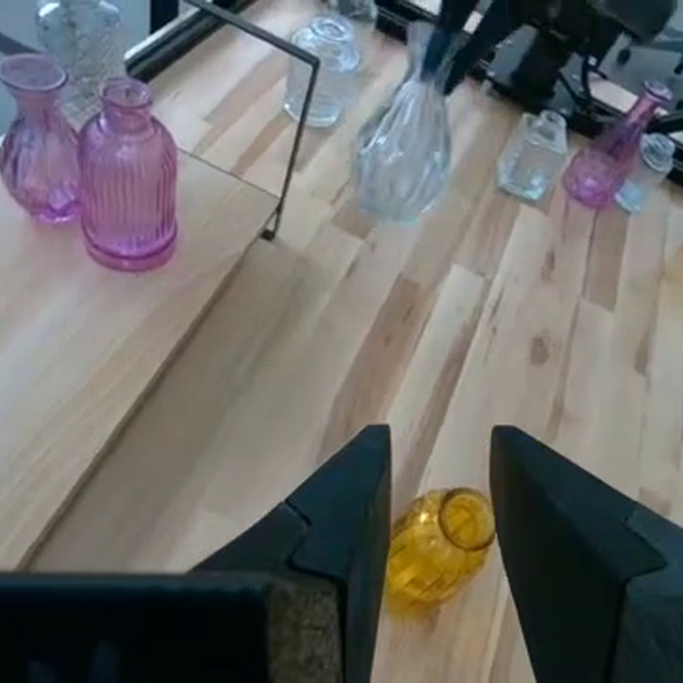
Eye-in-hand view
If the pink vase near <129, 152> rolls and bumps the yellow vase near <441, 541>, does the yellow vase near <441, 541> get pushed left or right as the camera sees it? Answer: right
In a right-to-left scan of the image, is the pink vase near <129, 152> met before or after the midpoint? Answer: after
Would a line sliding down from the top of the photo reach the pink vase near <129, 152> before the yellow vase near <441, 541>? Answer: yes
